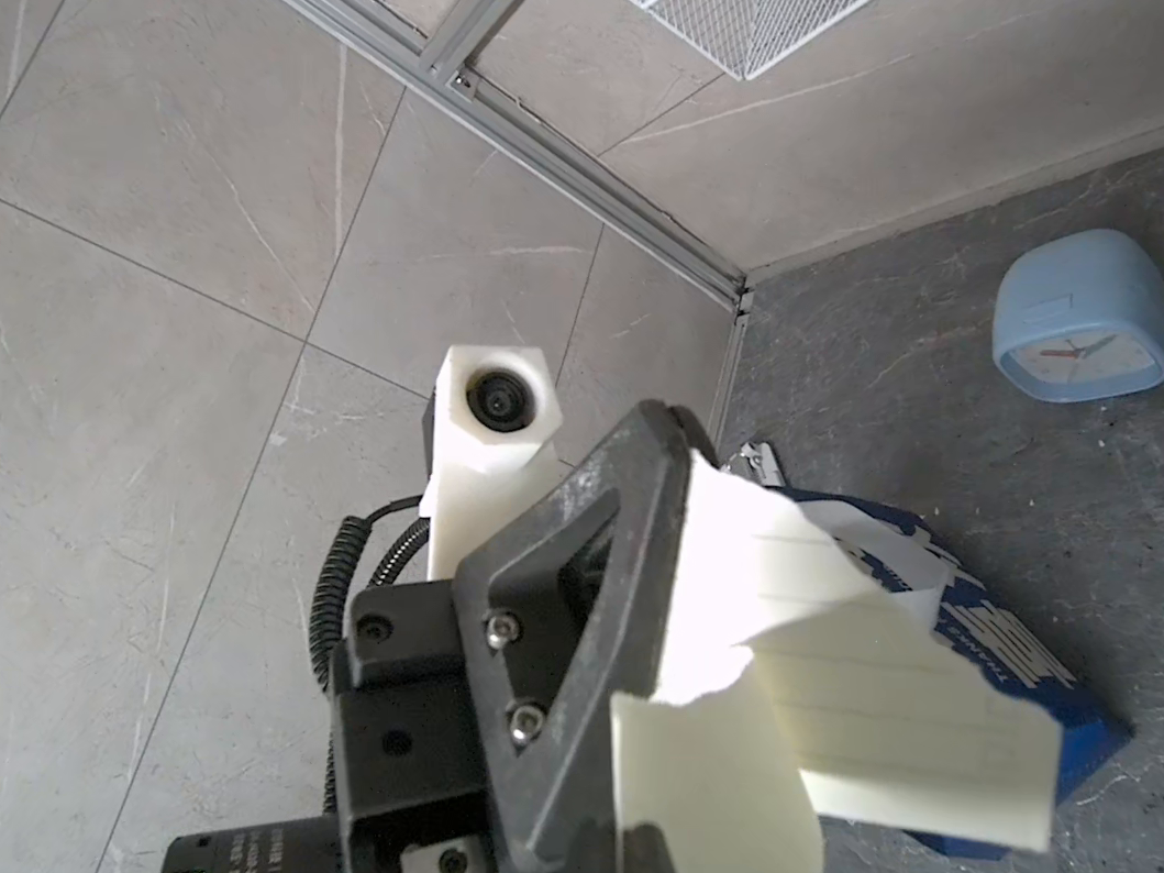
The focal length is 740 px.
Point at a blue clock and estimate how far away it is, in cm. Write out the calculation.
Pixel: (1083, 320)
Opposite edges: (1068, 236), (1092, 399)
Size in pixels = sqrt((1092 - 1068)^2 + (399 - 236)^2) = 165 px
Real size: about 10.3 cm
Depth = focal length * real size / size in pixels = 740 * 10.3 / 165 = 46.2 cm
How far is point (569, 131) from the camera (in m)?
0.780
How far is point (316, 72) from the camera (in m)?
0.678
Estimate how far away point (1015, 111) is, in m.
0.591
